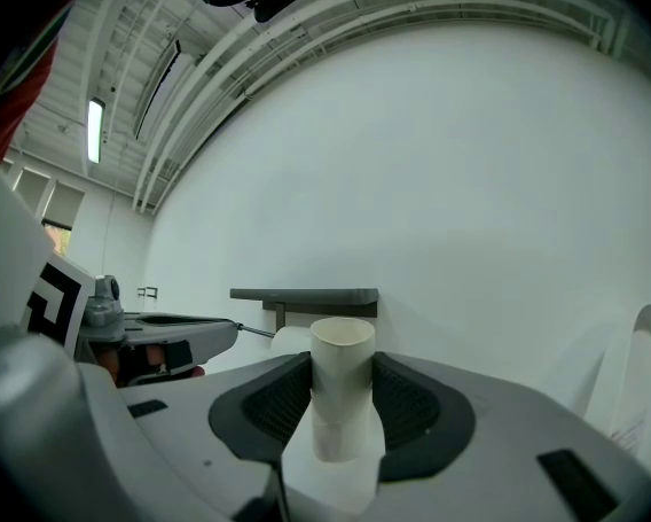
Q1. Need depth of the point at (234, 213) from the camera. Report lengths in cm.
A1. 63.6 cm

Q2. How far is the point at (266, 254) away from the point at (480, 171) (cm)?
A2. 53.0 cm

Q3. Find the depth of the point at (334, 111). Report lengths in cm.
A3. 49.9 cm

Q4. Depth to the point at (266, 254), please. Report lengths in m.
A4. 0.466 m

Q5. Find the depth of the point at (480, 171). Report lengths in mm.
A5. 232 mm

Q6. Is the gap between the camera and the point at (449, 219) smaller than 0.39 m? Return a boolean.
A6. true

